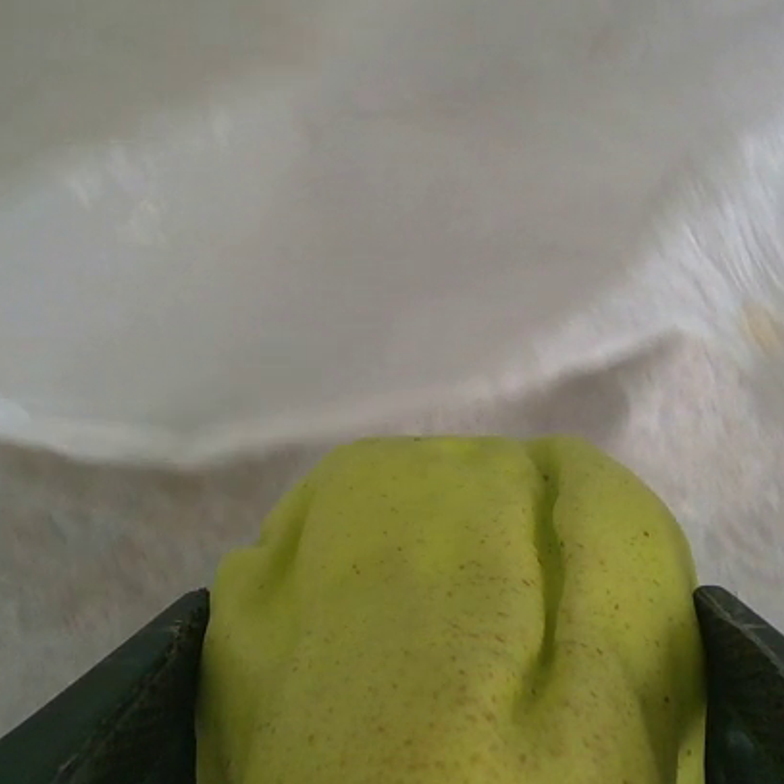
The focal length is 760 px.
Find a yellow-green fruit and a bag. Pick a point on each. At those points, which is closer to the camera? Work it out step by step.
Yellow-green fruit: at (451, 642), depth ≈ 7.0 cm
Bag: at (203, 183), depth ≈ 17.9 cm
Compare the depths: 7.0 < 17.9
Answer: yellow-green fruit
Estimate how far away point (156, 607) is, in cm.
14.9
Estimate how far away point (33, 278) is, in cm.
15.9
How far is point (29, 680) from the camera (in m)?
0.138
